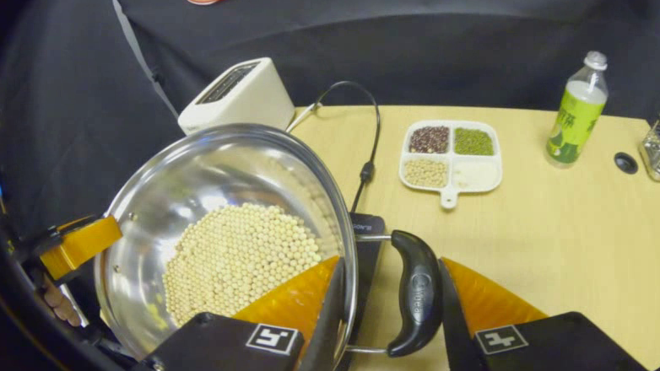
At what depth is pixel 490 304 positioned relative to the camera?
0.085 meters

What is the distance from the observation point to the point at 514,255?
28.0 centimetres

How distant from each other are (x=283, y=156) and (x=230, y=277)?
0.421 ft

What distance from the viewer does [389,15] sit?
18.65 inches

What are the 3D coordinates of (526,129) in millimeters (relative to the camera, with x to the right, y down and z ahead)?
(362, -113, 399)

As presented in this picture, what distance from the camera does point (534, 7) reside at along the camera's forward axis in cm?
31.8

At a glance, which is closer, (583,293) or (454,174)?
(583,293)

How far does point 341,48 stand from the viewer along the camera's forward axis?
0.578m

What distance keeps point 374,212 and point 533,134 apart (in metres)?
0.338

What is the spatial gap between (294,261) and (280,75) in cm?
63.3

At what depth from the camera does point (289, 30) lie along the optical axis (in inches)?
22.09

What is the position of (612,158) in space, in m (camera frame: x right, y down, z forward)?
(0.498, -0.039, 0.284)

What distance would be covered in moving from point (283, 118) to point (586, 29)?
2.417ft

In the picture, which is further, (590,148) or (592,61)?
(590,148)

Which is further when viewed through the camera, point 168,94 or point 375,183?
point 168,94

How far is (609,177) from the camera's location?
0.270 meters

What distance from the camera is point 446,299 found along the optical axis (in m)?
0.105
